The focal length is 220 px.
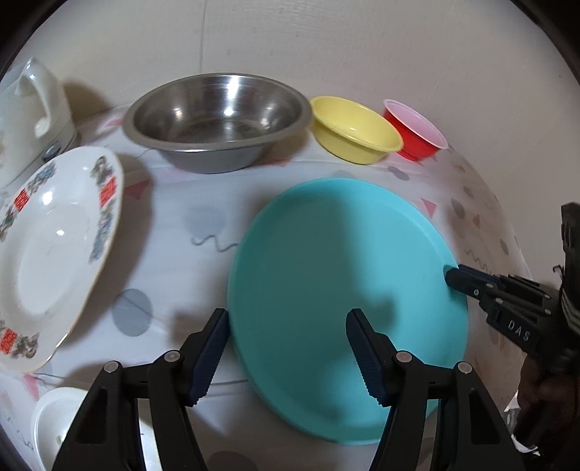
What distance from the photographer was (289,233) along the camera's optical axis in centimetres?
15.8

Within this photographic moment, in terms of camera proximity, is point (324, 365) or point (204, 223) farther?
point (204, 223)

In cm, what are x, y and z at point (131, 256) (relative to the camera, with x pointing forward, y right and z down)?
(12.8, -11.0, 0.3)

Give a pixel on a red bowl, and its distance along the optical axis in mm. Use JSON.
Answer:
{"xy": [415, 132], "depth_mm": 220}

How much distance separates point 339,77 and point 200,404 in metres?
0.45

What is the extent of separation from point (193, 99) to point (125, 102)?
15.5 cm

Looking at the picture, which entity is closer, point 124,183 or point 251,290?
point 251,290

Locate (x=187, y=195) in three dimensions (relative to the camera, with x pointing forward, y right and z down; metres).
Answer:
(0.161, -0.081, -0.046)

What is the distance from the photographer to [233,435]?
0.301 ft

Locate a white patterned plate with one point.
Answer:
[54, 250]

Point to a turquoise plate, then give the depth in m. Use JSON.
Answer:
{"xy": [337, 290], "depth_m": 0.150}

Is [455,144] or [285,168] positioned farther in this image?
[455,144]

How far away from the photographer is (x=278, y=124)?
201 millimetres

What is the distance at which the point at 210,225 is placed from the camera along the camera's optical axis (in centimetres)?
15.3

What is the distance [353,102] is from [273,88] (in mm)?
115

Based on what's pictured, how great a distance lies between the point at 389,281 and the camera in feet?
0.54

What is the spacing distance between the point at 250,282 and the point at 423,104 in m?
0.52

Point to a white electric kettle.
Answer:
(33,109)

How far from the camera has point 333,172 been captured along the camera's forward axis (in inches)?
8.38

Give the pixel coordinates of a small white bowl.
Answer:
(54, 424)

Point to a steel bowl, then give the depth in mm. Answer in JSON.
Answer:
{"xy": [218, 120], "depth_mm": 219}

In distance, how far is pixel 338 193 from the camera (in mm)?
184

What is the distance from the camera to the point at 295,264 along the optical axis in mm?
150
